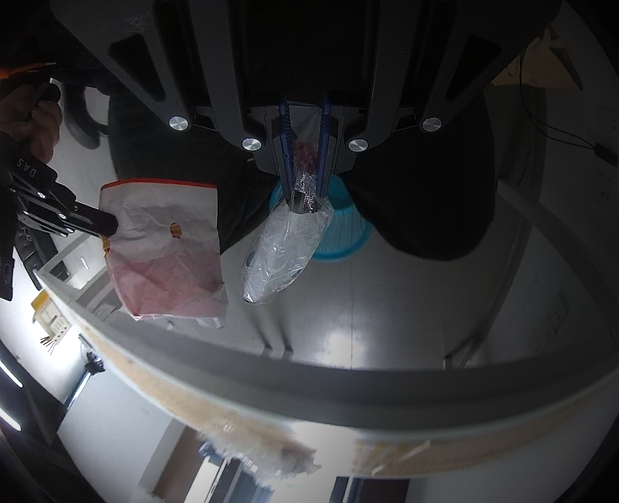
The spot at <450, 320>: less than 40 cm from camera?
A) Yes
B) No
B
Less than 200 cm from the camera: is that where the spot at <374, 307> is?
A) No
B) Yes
B
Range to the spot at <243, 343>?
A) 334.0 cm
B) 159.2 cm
B
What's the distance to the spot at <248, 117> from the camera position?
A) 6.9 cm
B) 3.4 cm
A
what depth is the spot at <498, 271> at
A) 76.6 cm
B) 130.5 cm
A
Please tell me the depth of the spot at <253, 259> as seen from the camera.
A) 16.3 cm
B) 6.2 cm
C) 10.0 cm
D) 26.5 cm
A
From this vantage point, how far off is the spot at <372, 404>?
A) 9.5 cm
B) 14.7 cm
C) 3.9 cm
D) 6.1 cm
B
